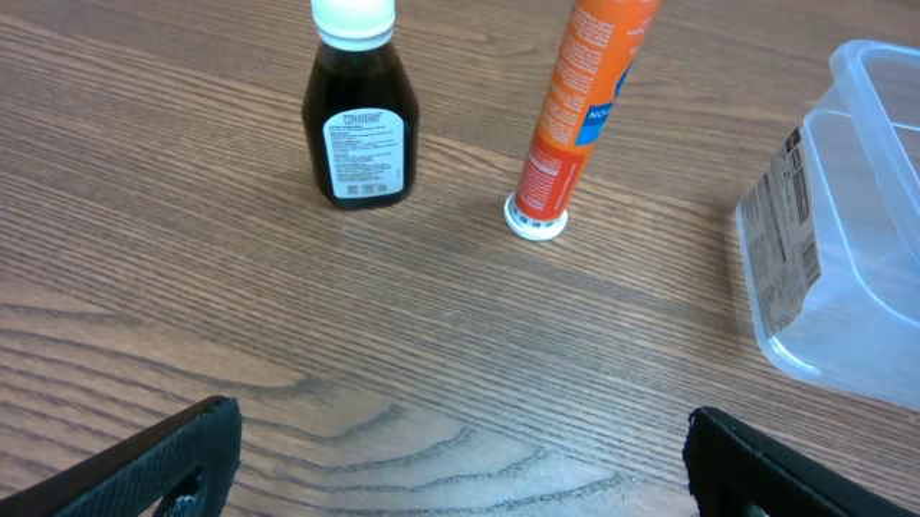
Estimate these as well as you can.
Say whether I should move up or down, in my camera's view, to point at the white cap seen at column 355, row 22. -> up
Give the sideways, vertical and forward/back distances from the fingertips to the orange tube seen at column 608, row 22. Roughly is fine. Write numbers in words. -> right by forty-nine millimetres, then up by seventy-five millimetres, then forward by one hundred one millimetres
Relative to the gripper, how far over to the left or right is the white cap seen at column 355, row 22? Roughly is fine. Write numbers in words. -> left by thirty-eight millimetres
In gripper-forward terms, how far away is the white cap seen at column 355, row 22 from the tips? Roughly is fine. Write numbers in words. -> one hundred sixteen millimetres
